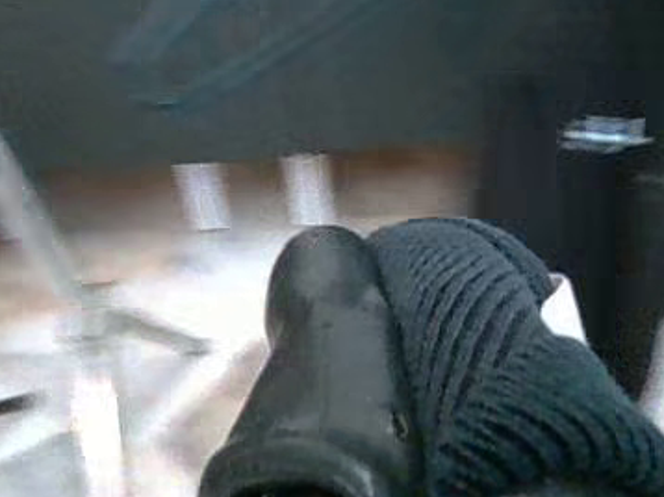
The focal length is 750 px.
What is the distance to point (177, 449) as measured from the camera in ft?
3.294

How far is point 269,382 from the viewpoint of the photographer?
0.072m

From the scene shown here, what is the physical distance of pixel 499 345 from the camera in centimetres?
7.0

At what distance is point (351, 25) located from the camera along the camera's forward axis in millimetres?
988

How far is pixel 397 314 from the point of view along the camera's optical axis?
7.7cm

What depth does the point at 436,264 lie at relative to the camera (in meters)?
0.081

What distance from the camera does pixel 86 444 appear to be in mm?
1029

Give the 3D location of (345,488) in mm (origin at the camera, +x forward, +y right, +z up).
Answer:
(72, 1, -22)

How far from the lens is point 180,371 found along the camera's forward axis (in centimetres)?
110.7

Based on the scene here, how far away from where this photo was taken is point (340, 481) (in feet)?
0.237
